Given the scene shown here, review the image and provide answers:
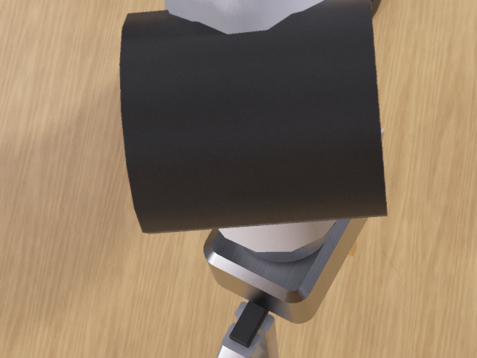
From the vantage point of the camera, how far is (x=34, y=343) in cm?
116.7

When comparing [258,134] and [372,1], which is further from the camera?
[372,1]

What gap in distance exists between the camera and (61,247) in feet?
3.881

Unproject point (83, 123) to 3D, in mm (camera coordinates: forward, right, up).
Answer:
(1206, -107, 38)

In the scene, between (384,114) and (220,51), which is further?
(384,114)

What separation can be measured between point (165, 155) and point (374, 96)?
0.240 ft

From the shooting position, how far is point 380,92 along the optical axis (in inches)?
46.82

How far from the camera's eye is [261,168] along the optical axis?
0.588m

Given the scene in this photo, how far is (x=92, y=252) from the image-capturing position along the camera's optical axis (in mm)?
1180

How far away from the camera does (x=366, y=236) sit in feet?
3.815

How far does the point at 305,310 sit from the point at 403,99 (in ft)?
1.540

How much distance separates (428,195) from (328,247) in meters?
0.449

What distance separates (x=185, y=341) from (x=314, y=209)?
1.856ft

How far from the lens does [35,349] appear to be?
116.5cm

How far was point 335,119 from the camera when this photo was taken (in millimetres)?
581

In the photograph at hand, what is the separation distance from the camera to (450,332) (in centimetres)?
113.9

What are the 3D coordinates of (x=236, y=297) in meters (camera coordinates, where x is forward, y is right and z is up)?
(1.161, -0.001, -0.079)

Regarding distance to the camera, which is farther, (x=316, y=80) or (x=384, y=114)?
(x=384, y=114)

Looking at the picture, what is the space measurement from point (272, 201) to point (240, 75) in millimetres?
45

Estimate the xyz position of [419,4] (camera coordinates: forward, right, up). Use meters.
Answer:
(1.203, 0.125, 0.120)

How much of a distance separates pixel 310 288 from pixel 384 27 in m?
0.506
